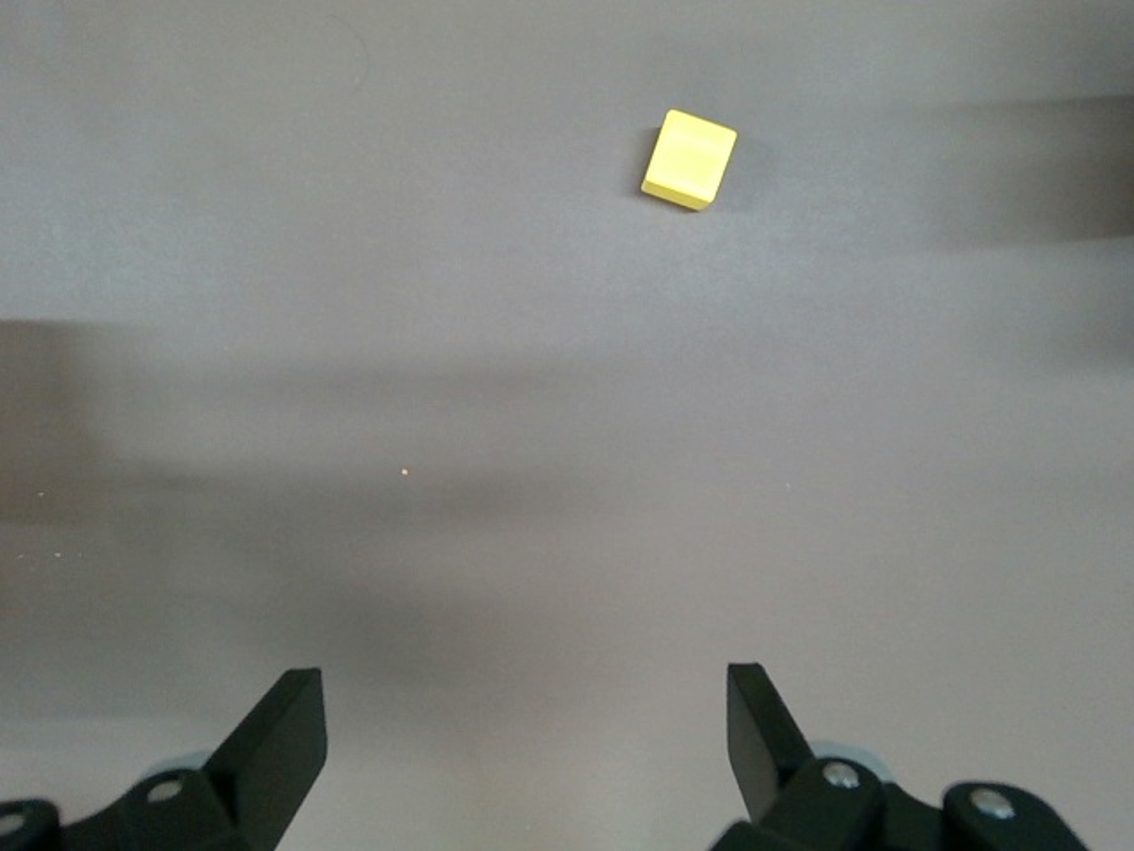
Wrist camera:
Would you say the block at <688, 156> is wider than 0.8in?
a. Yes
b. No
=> a
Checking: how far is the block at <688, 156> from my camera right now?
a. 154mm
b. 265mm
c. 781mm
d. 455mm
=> d
